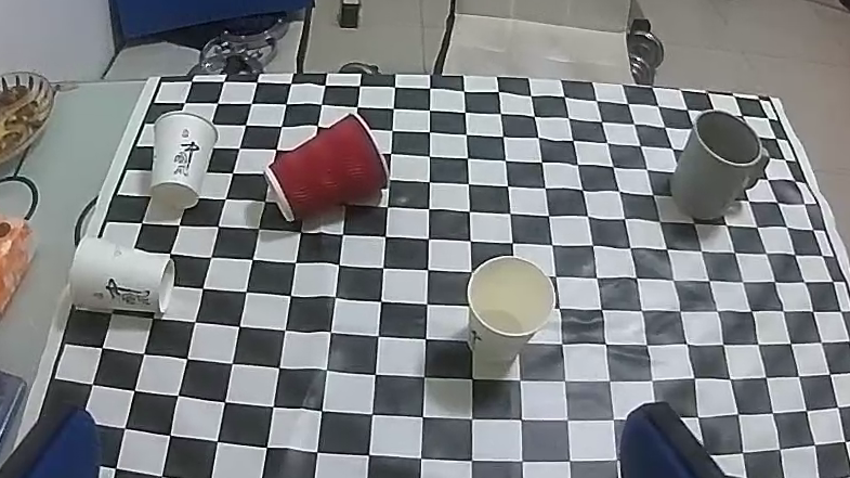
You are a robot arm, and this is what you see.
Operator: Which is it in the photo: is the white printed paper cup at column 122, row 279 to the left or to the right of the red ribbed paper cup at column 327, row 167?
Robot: Left.
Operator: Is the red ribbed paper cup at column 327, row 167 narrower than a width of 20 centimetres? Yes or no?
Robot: Yes.
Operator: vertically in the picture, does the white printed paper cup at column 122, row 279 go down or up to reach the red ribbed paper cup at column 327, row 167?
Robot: Up.
